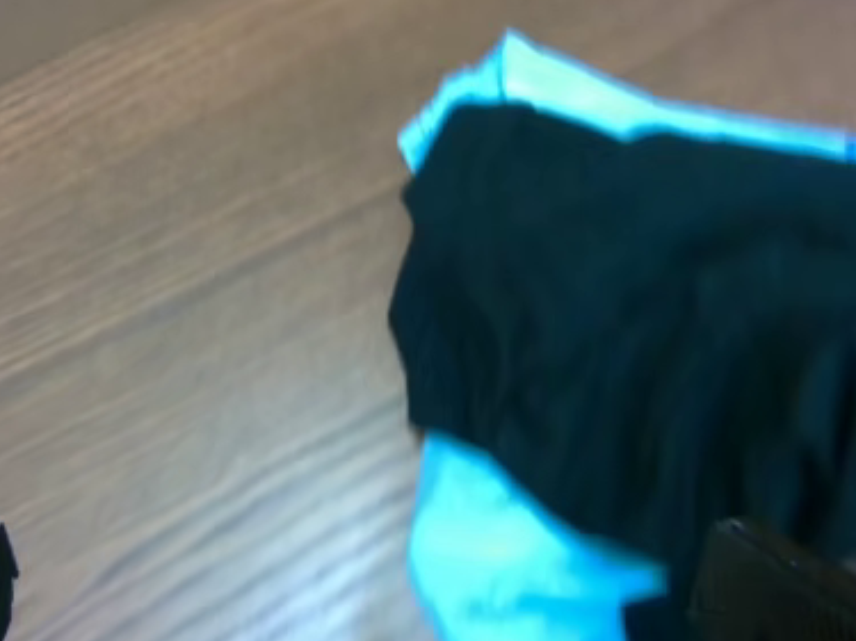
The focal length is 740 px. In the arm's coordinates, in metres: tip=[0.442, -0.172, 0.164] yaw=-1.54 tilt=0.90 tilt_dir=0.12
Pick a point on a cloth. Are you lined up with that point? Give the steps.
Cloth: at (501, 402)
Going straight down, the gripper lands at: (414, 617)
Error right in the image ≈ 0.032 m
Error up in the image ≈ 0.062 m
Image right, in the arm's axes = (cos(yaw), sin(yaw)) = (cos(-1.54), sin(-1.54)) = (0.031, -1.000)
Image up, in the arm's axes = (-sin(yaw), cos(yaw)) = (1.000, 0.031)
Move = error right × image right + error up × image up = 0.032 × (0.031, -1.000) + 0.062 × (1.000, 0.031) = (0.063, -0.030) m
New position = tip + move = (0.442, -0.172) + (0.063, -0.030) = (0.505, -0.202) m
Distance to move = √(0.063² + (-0.030)²) = 0.070 m
Lined up (within 0.02 m)? 0.070 ≥ 0.02, so no
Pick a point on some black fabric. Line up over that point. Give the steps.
Black fabric: at (729, 331)
Going straight down, the gripper lands at: (414, 617)
Error right in the image ≈ 0.097 m
Error up in the image ≈ 0.074 m
Image right, in the arm's axes = (cos(yaw), sin(yaw)) = (cos(-1.54), sin(-1.54)) = (0.031, -1.000)
Image up, in the arm's axes = (-sin(yaw), cos(yaw)) = (1.000, 0.031)
Move = error right × image right + error up × image up = 0.097 × (0.031, -1.000) + 0.074 × (1.000, 0.031) = (0.077, -0.095) m
New position = tip + move = (0.442, -0.172) + (0.077, -0.095) = (0.519, -0.267) m
Distance to move = √(0.077² + (-0.095)²) = 0.122 m
Already lined up (within 0.02 m)? 0.122 ≥ 0.02, so no
